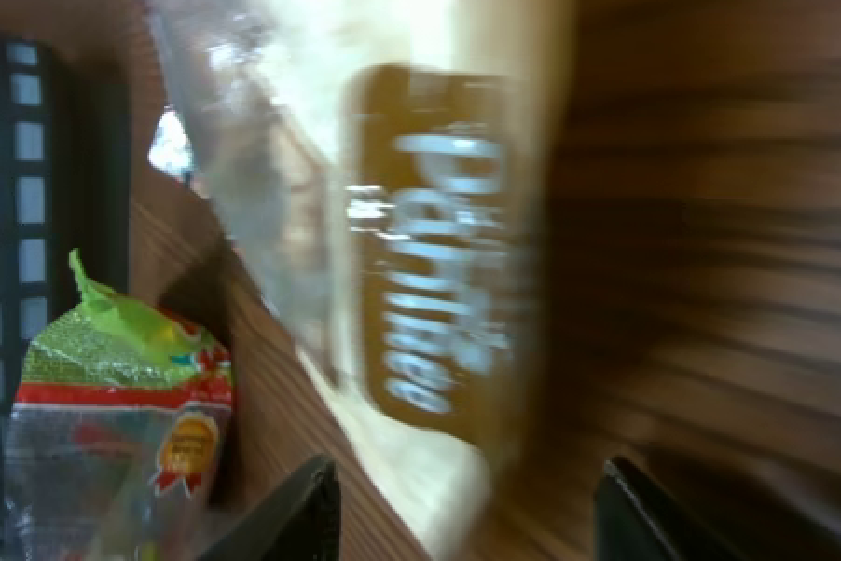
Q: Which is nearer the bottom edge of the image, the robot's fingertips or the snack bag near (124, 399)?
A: the robot's fingertips
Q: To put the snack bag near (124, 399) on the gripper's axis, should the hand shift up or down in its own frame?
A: down
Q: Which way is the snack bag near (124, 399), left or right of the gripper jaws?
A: left
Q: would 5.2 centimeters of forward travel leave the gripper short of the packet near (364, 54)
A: no
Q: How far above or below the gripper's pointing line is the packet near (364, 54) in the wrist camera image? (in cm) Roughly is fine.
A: up by 6 centimeters
